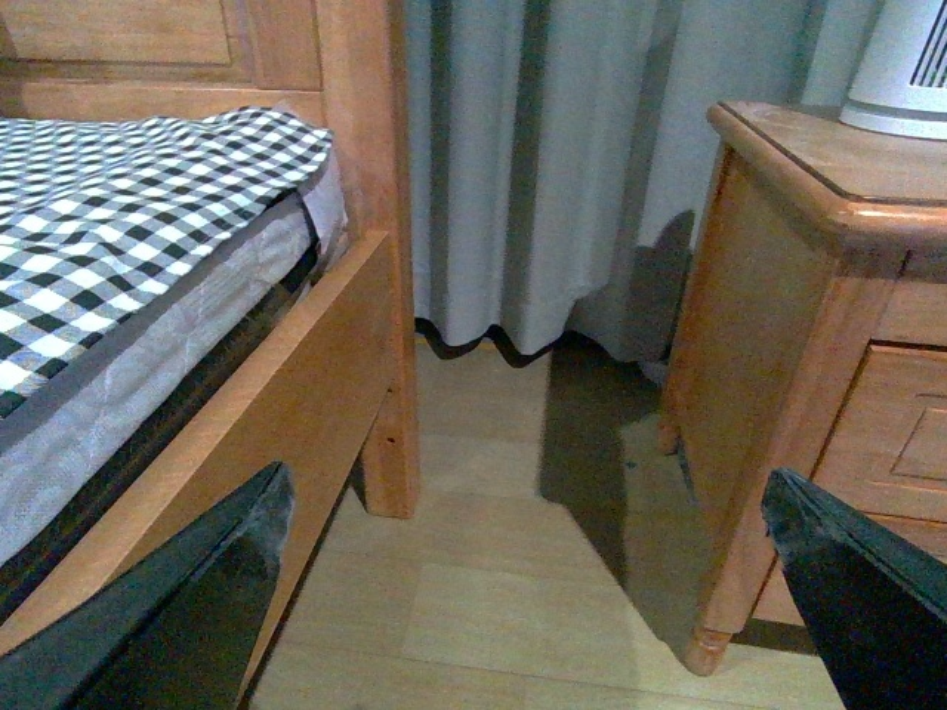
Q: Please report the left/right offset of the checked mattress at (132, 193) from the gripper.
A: Left by 0.195 metres
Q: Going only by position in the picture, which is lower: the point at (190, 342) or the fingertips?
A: The fingertips
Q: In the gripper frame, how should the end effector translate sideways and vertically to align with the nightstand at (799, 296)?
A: Right by 0.223 metres, then down by 0.097 metres
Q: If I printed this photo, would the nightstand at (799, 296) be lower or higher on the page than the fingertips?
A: Higher
